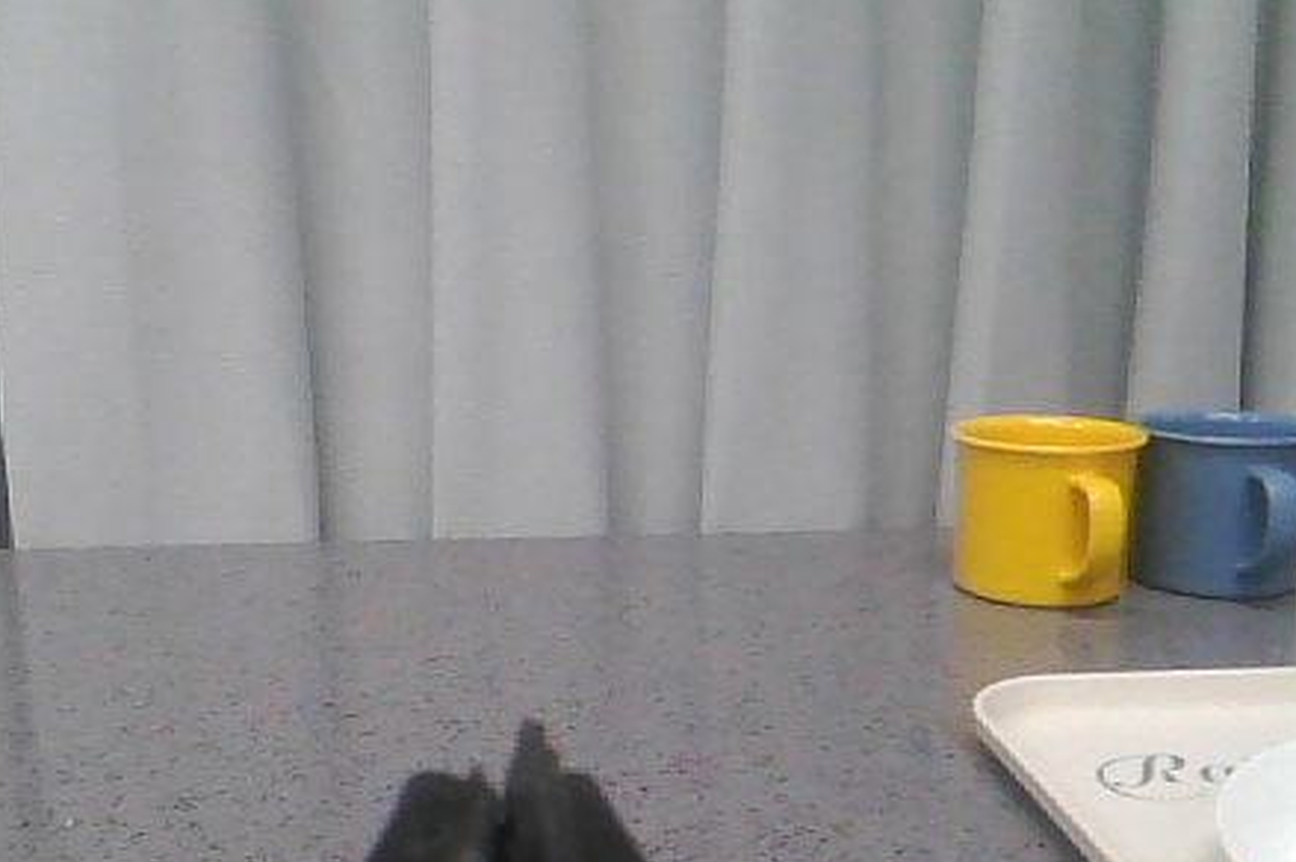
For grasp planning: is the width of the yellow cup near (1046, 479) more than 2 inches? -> Yes.
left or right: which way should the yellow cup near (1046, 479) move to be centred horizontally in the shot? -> left
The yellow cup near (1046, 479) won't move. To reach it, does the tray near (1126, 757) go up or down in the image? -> up
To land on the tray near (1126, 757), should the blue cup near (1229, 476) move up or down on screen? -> down
